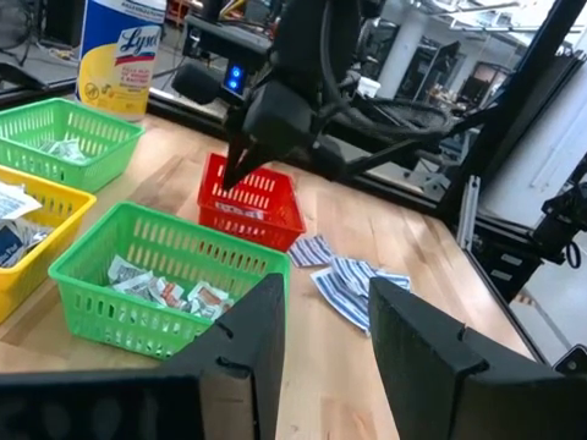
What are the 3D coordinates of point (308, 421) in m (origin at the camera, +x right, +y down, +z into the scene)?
(0.012, 0.152, 0.296)

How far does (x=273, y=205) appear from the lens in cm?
51.7

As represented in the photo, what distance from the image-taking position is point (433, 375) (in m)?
0.068

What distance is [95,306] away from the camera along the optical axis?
0.860 ft

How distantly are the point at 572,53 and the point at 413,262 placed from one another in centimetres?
306.7

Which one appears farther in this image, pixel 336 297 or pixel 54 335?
pixel 336 297

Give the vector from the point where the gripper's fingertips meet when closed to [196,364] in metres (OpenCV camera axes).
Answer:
(-0.026, 0.002, -0.049)

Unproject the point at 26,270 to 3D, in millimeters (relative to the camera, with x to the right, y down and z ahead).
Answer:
(-174, 33, 256)

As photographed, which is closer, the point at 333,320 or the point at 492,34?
the point at 333,320

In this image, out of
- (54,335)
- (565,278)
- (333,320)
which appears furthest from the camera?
(565,278)

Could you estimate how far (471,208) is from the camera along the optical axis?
744 millimetres

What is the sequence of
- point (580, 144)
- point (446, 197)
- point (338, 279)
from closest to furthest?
point (338, 279) < point (446, 197) < point (580, 144)

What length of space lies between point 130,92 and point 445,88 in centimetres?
315.4

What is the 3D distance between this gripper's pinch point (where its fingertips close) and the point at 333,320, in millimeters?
313

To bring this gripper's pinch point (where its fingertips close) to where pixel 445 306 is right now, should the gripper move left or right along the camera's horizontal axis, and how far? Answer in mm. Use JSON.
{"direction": "right", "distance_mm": 188}

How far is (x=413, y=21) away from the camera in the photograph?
10.274 feet

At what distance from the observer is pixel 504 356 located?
0.208ft

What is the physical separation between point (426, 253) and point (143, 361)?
473 mm

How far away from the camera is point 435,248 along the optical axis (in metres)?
0.662

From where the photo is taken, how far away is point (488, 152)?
757 mm

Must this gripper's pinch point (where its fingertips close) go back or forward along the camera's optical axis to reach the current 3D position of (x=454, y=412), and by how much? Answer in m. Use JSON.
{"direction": "back", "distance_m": 0.048}

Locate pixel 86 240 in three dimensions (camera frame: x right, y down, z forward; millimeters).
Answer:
(-150, 15, 287)

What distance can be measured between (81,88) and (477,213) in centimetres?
75.3

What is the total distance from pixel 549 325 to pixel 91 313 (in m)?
2.182

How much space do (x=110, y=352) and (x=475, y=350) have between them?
28.1 cm

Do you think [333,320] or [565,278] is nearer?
[333,320]

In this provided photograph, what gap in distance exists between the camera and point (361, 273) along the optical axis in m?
0.498
